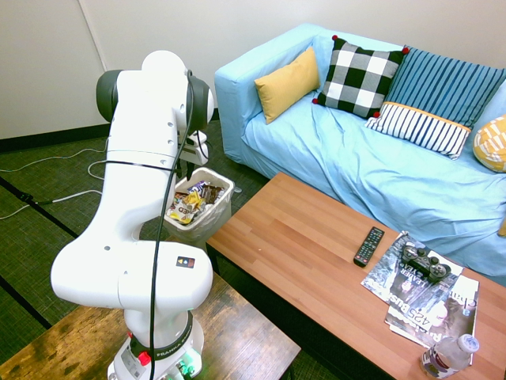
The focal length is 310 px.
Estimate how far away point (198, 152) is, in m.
1.08
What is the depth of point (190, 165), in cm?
115.7
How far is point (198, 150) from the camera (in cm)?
107.9
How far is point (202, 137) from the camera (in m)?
1.09
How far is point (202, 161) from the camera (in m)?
1.10
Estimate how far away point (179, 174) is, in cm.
120.8
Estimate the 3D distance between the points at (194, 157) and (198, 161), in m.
0.02
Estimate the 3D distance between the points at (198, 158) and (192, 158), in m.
0.03
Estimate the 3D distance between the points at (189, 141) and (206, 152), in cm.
7.7
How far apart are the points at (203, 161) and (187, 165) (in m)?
0.09
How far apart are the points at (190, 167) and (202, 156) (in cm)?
9.6
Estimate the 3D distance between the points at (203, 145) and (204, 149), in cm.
1.5
